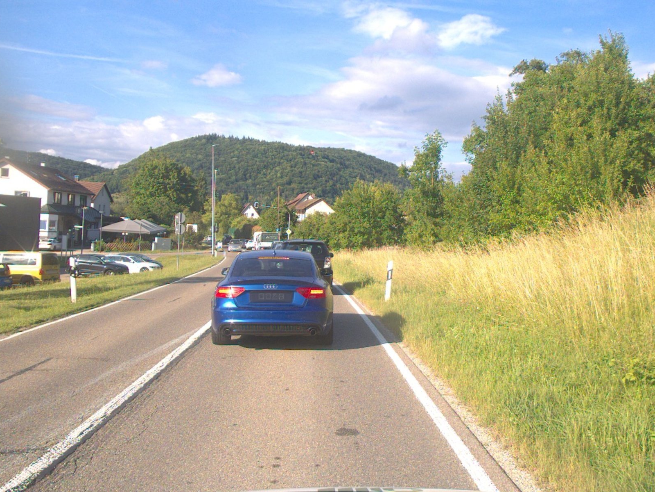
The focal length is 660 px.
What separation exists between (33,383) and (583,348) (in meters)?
6.23

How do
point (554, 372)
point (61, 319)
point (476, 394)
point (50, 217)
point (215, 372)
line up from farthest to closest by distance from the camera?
1. point (50, 217)
2. point (61, 319)
3. point (215, 372)
4. point (554, 372)
5. point (476, 394)

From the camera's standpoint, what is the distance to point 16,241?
56100 millimetres

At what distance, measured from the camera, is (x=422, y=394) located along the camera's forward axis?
674cm

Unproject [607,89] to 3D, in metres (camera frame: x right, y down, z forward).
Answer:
(10.45, -5.57, 24.51)

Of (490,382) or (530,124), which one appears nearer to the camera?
(490,382)

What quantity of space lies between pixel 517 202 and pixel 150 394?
1803 cm

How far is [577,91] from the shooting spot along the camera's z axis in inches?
1030

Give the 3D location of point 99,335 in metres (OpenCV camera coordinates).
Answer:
(-3.68, 1.37, 10.70)

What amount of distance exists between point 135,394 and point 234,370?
162 cm

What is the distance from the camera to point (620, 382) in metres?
6.65

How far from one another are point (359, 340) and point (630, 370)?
437 centimetres

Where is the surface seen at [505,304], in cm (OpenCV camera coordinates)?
(333, 105, 1233)

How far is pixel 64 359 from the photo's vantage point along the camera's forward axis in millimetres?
8557

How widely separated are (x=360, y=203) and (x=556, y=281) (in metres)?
46.6

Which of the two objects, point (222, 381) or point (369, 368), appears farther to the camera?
point (369, 368)

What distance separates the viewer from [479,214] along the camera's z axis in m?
24.0

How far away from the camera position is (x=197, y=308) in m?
15.2

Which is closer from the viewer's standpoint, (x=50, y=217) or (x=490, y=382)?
(x=490, y=382)

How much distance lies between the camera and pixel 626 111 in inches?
977

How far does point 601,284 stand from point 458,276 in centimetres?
592

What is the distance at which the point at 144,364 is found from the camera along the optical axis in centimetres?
821

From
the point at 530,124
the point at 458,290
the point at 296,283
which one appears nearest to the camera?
the point at 296,283
